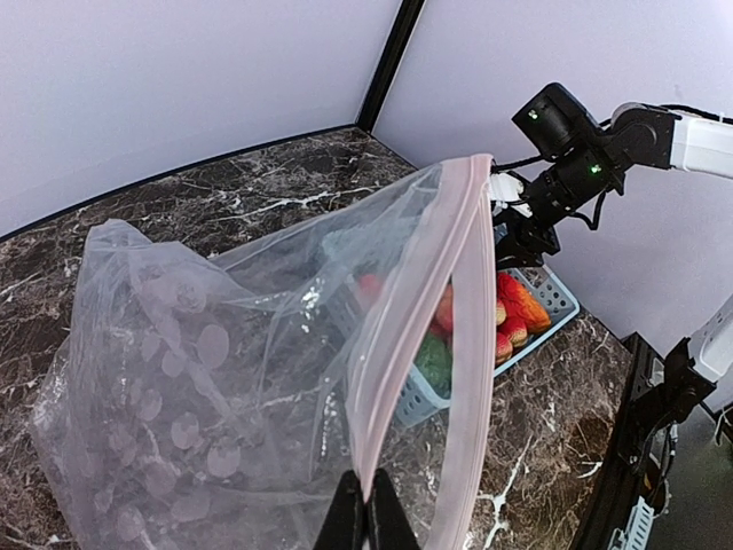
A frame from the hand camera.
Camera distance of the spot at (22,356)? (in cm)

approximately 28.2 centimetres

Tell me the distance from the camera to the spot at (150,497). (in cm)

approximately 26.4 centimetres

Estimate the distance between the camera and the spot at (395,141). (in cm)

approximately 83.5 centimetres

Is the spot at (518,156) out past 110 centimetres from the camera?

no

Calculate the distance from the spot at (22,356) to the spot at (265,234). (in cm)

approximately 32.6 centimetres

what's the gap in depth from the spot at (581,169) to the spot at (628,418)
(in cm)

approximately 10.8 centimetres

